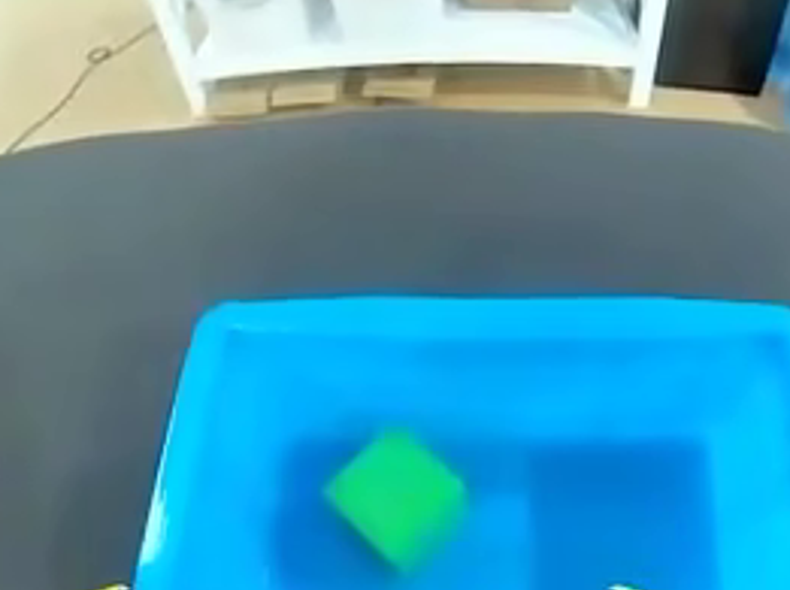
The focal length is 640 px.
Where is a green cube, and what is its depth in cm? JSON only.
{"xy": [404, 500], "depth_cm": 18.1}
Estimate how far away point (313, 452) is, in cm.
21.5
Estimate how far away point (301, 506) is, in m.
0.21
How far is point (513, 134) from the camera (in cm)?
29.7
